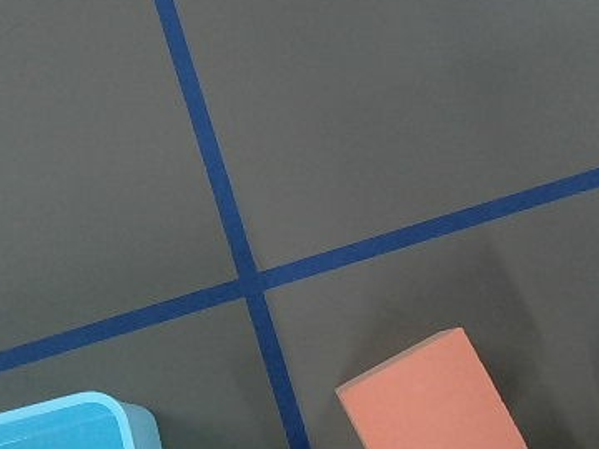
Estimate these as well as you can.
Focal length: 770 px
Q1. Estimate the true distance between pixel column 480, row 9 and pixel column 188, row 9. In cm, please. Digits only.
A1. 16

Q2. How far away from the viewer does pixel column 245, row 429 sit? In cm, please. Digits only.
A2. 39

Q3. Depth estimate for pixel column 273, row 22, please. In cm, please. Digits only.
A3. 42

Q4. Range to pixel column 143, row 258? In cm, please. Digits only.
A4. 40

